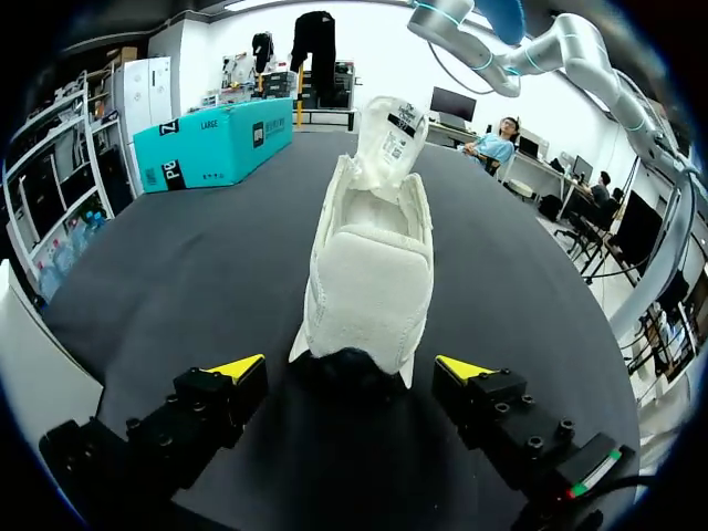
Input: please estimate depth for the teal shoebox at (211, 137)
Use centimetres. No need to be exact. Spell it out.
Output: Thirty-one centimetres
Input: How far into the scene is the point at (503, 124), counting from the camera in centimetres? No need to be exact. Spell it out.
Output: One hundred sixty-seven centimetres
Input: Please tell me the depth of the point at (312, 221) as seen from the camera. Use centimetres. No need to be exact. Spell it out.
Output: Thirty centimetres
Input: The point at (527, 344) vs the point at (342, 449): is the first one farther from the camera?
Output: Yes
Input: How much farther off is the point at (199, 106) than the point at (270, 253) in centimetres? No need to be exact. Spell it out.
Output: One hundred ninety-eight centimetres
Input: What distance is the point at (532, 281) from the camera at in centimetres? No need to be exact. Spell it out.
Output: Twenty-five centimetres
